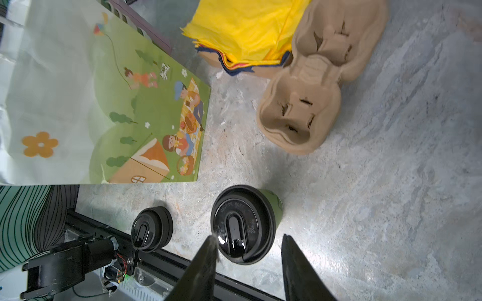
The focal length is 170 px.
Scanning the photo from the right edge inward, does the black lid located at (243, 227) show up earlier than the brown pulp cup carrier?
No.
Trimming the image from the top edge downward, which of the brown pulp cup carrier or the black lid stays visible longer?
The black lid.
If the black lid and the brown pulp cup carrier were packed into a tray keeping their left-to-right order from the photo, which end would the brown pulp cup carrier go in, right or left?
Right.
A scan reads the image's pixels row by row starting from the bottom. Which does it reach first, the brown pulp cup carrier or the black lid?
The black lid.
